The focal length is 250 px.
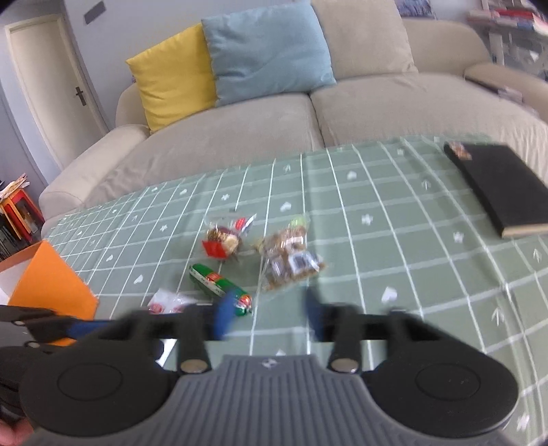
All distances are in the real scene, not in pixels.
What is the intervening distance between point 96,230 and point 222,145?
1.092 feet

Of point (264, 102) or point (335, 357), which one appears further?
point (264, 102)

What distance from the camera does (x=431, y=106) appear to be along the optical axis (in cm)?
46.1

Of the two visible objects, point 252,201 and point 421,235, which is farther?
point 252,201

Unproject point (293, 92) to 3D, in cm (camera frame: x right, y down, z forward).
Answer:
(7.2, -46.2, 76.1)

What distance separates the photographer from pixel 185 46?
0.778m

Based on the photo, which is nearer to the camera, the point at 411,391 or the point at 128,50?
the point at 411,391

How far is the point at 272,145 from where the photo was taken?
0.498 metres

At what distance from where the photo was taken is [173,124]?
869 millimetres

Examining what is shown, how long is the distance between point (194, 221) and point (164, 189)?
16.8cm

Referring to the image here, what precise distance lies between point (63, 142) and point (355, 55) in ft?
8.238

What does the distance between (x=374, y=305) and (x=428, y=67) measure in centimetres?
107.0

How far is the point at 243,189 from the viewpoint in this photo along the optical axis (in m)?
0.388

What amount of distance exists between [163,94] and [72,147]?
1.816 meters

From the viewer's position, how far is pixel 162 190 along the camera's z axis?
0.475 metres

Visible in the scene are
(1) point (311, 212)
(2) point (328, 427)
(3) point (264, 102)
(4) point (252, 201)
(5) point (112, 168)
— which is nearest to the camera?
(2) point (328, 427)

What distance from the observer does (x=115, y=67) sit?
3.437 ft

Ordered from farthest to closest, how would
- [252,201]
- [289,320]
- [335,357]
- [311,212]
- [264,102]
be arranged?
[264,102], [252,201], [311,212], [289,320], [335,357]

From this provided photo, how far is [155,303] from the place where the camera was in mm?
250

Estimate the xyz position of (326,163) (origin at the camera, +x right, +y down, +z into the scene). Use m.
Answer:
(0.086, -0.107, 0.384)

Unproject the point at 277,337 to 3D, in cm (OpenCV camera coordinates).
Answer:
(0.5, 8.7, 20.0)

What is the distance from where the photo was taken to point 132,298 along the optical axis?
0.275m

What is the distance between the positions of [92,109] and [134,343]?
3.117 m
